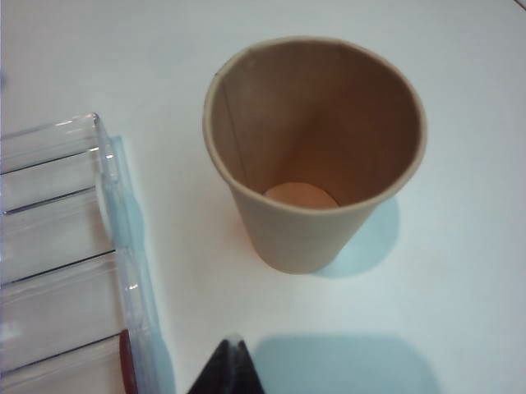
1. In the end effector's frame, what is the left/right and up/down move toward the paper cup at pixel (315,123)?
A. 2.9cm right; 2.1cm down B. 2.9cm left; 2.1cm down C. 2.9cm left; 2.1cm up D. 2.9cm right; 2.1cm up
D
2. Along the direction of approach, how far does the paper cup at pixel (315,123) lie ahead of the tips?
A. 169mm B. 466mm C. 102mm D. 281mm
C
